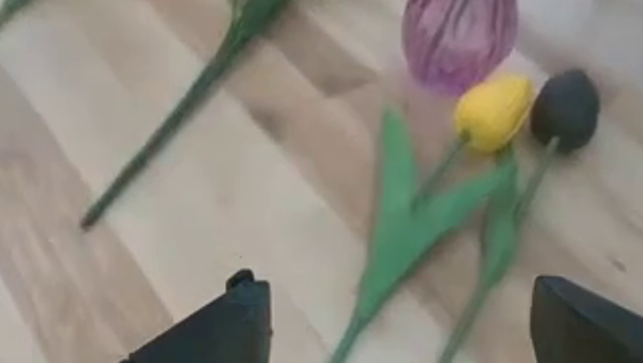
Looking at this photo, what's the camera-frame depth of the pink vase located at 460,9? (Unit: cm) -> around 34.7 centimetres
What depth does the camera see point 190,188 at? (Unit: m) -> around 0.302 metres
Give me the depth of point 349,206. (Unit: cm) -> around 30.5 centimetres
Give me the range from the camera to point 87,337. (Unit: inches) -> around 9.7 inches
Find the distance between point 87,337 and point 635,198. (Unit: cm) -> around 26.7 centimetres
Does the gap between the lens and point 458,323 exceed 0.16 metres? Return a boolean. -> true
